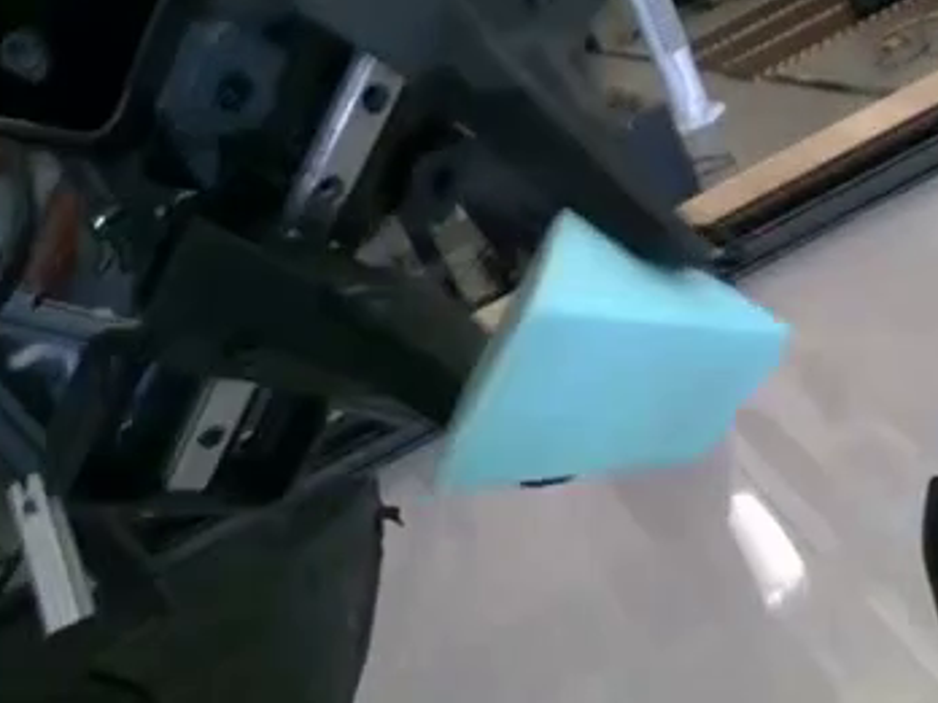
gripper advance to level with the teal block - 2.3cm.
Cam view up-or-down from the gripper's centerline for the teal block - Up.
